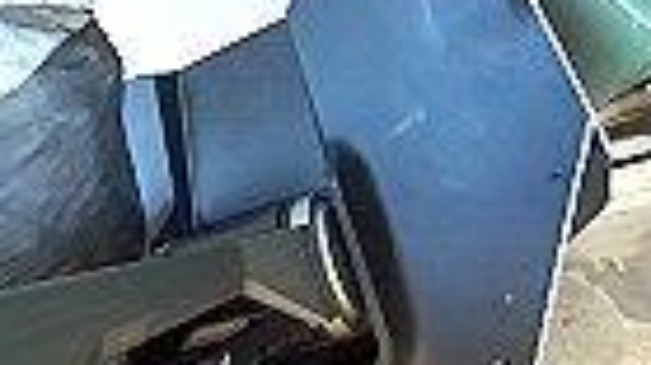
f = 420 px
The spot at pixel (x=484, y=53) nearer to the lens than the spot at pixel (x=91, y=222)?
No.
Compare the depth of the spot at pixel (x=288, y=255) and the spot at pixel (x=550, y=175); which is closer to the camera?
The spot at pixel (x=288, y=255).
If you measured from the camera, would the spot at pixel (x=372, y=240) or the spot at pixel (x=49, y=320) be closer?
The spot at pixel (x=49, y=320).
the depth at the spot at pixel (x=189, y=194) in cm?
50.6 centimetres.
